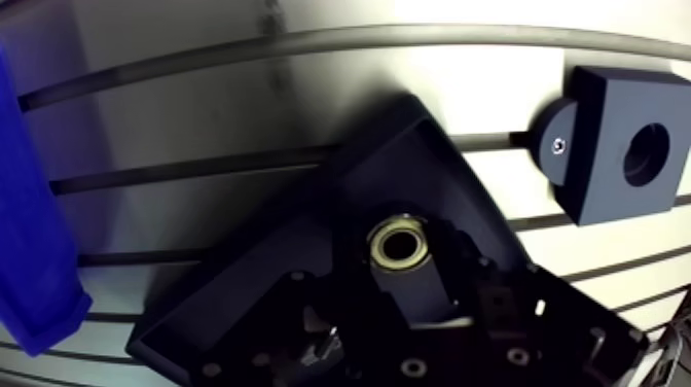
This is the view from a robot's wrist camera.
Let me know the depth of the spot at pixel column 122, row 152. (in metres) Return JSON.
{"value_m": 0.168}

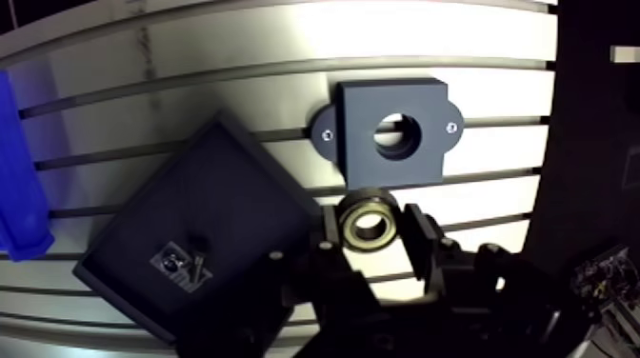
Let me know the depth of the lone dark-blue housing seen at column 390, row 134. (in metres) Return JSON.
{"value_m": 0.271}

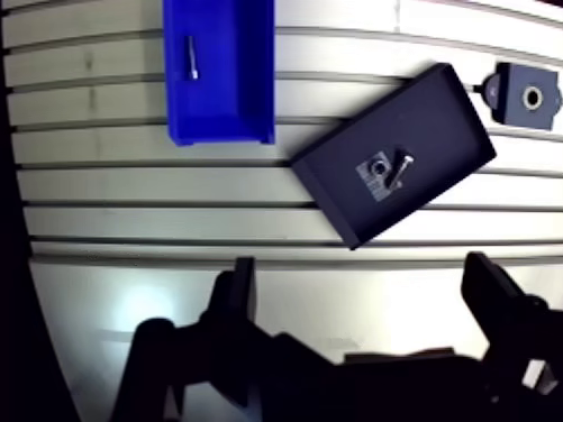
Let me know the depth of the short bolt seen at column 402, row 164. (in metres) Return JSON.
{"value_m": 0.470}

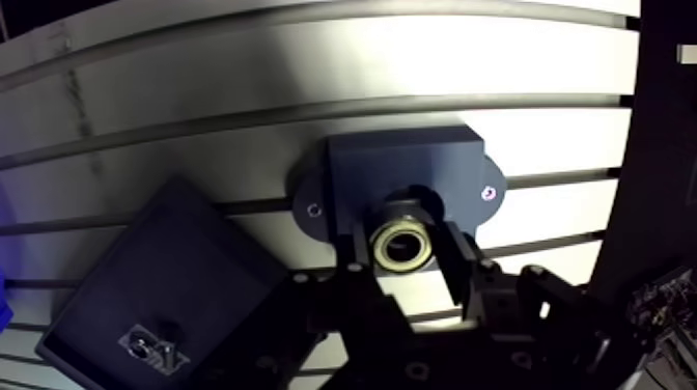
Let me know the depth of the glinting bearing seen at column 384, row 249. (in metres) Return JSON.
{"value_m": 0.176}

